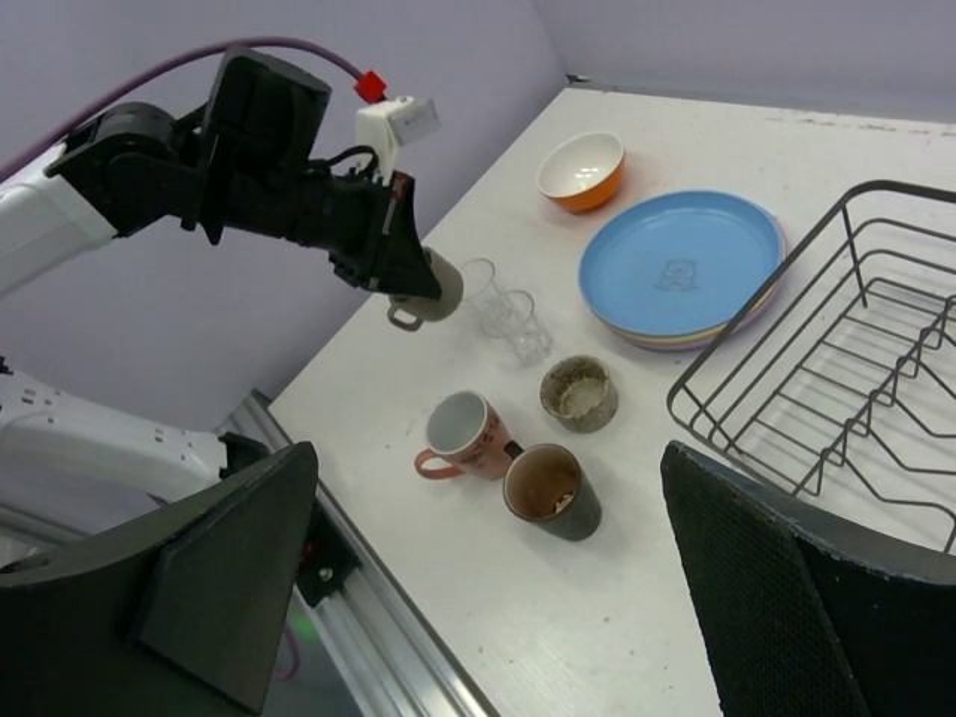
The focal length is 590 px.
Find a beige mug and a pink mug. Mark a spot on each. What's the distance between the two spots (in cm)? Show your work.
Beige mug: pixel (423, 309), depth ≈ 55.6 cm
Pink mug: pixel (466, 433), depth ≈ 56.2 cm
Offset across the image ≈ 12.4 cm
Depth offset = 56.2 - 55.6 = 0.6 cm
Total distance = sqrt(offset across the image^2 + depth offset^2) = sqrt(12.4^2 + 0.6^2) = 12.4 cm
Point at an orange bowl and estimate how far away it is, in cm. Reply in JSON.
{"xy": [583, 172], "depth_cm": 77.1}
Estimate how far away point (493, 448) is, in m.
0.550
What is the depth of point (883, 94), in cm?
63.0
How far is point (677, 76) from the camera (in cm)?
82.4
